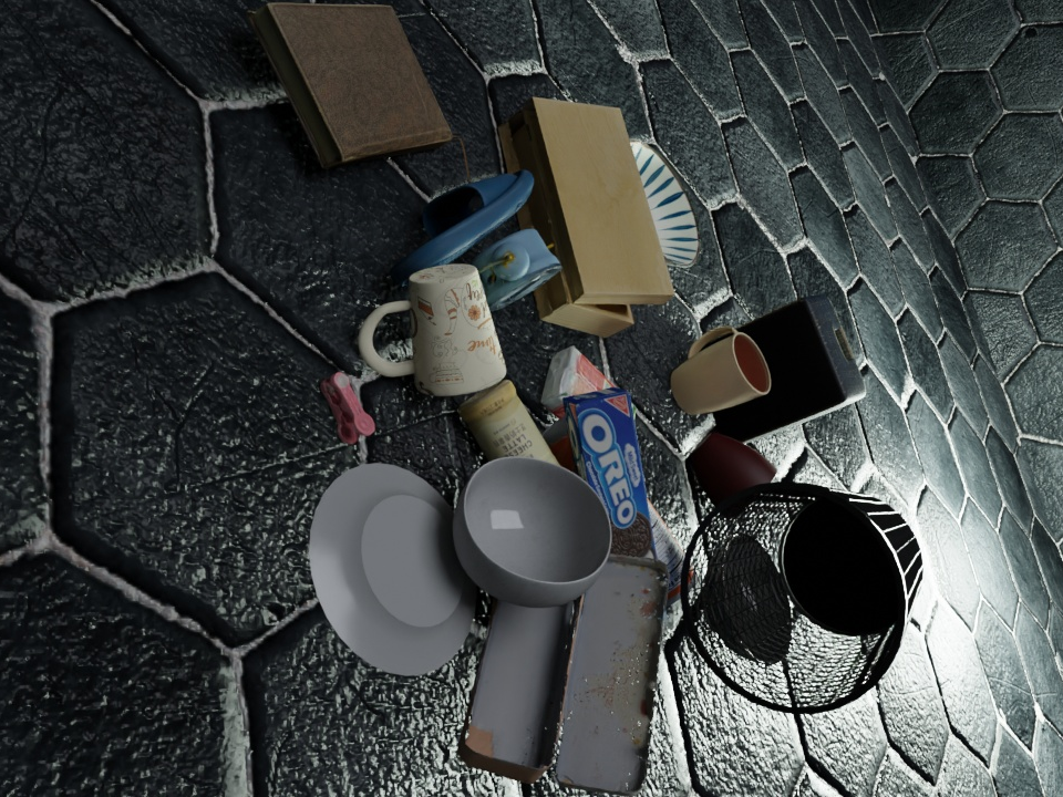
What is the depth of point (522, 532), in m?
0.82
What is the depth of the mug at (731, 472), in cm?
124.6
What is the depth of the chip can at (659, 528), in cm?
102.8
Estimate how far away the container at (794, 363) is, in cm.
130.9
